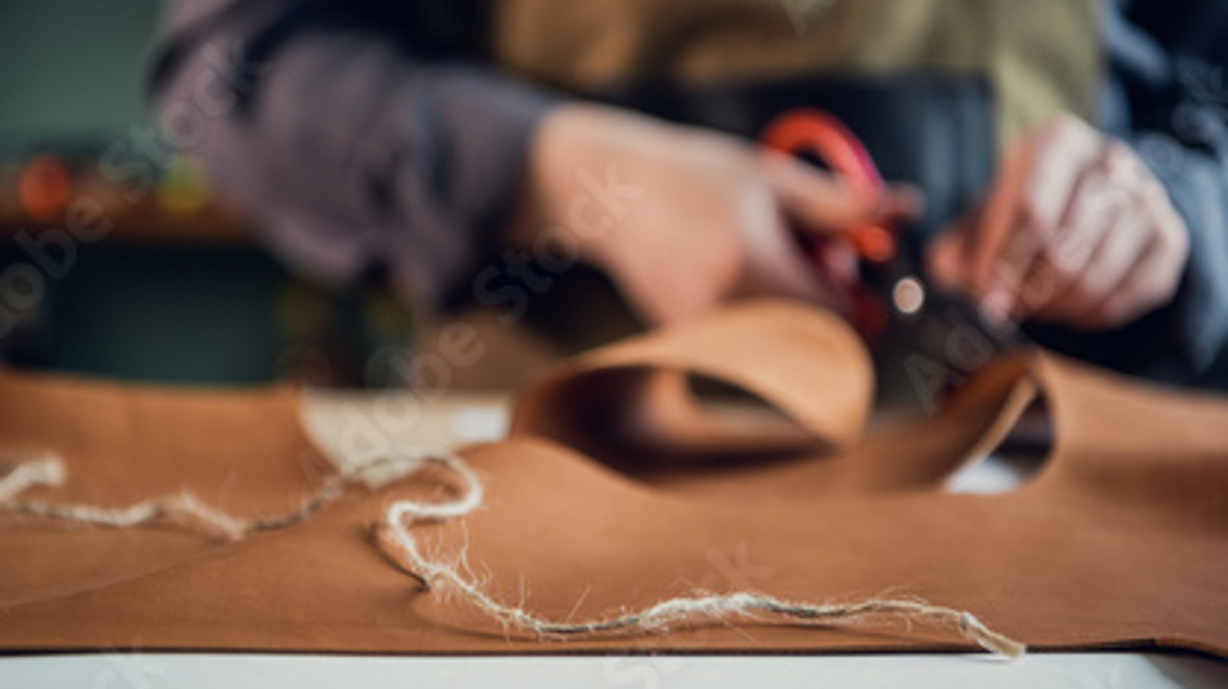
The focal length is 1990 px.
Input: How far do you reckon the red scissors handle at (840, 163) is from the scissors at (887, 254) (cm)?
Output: 8.5 cm
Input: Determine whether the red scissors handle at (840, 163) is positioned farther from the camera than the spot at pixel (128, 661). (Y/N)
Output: Y
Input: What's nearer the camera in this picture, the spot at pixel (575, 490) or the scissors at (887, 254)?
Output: the spot at pixel (575, 490)
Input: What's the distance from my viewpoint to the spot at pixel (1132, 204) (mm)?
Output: 965 mm
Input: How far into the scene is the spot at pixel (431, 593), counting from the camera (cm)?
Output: 60.4 cm
